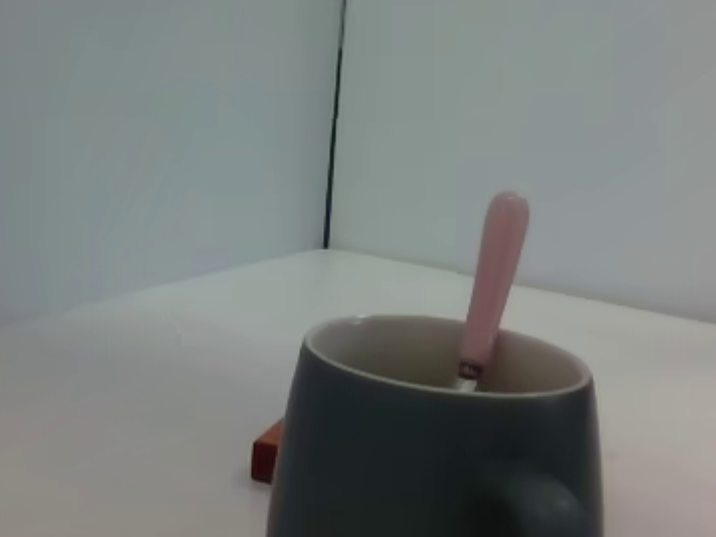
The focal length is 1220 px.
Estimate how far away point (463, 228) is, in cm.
90.5
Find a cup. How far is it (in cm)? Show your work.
Position in the image: (425, 459)
Opposite edges: (282, 442), (598, 442)
Apparent size = 598 - 282 = 316 px
Real size ≈ 8.1 cm
Depth = focal length * real size / apparent size = 1220 * 8.1 / 316 = 31.3 cm
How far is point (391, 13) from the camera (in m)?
0.937
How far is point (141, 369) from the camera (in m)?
0.615
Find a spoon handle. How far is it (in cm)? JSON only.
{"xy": [495, 278], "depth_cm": 36.2}
